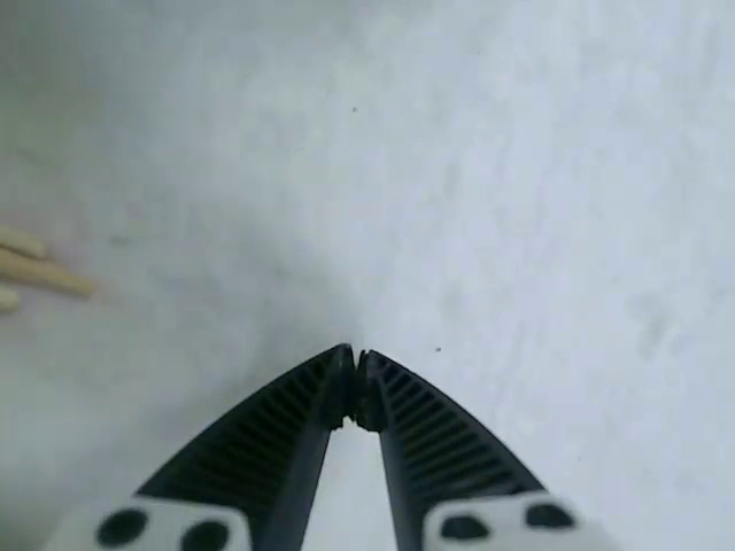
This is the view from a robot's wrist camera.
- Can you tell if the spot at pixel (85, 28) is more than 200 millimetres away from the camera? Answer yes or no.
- No
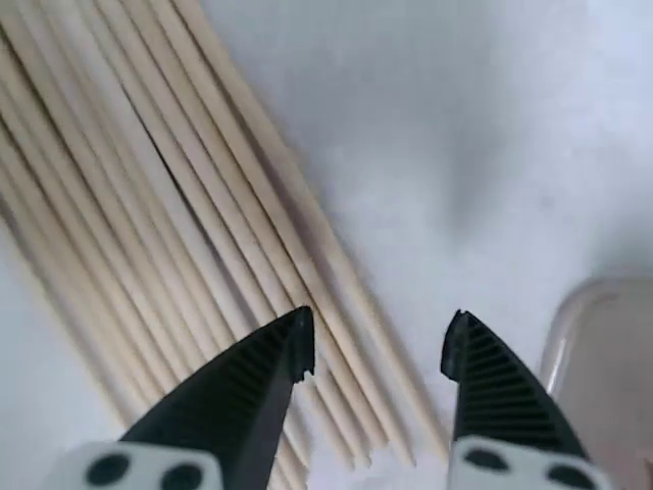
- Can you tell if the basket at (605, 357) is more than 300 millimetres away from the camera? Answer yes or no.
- No
